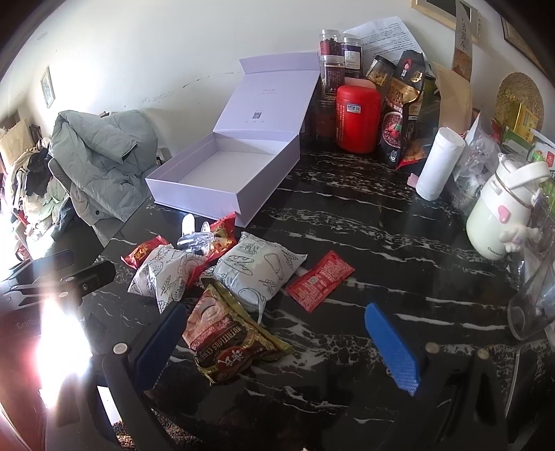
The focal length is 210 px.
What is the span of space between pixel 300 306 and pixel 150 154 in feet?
3.157

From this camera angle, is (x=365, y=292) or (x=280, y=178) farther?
(x=280, y=178)

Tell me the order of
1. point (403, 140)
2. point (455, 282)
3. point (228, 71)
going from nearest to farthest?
point (455, 282) → point (403, 140) → point (228, 71)

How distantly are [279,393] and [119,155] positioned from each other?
894 mm

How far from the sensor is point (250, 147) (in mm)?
458

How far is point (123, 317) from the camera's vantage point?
21.6 centimetres

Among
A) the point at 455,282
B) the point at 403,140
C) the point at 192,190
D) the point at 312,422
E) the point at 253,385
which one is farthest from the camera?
the point at 403,140

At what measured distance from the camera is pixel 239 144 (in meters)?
0.462

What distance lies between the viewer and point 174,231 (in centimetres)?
31.6

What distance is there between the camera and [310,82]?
1.316ft

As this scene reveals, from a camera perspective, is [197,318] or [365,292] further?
[365,292]

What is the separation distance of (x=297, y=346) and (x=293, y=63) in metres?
0.593

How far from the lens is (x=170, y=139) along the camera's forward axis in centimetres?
83.5

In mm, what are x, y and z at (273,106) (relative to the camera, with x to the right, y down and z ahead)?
(-5, -306, 418)

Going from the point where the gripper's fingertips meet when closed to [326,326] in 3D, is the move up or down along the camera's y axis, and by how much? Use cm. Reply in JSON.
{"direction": "down", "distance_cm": 5.1}

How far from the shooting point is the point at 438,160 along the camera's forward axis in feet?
0.836

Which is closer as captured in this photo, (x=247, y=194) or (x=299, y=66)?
(x=247, y=194)

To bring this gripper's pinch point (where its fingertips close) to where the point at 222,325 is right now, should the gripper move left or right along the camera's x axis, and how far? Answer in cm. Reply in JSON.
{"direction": "left", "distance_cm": 4.6}

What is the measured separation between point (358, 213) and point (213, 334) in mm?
257

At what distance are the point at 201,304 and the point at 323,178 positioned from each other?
0.989 feet

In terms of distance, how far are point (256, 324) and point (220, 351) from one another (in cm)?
4.2

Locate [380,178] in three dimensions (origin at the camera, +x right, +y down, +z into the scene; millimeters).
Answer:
(205, -121, 368)

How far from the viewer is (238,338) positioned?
0.158 m

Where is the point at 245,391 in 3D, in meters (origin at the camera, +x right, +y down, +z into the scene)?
(-0.028, 0.141, 0.161)

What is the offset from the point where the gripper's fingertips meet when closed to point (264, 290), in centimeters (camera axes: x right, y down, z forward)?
(-1.1, 1.0, 6.6)

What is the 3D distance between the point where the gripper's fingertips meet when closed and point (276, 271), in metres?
0.086

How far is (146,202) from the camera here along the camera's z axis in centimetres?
38.9
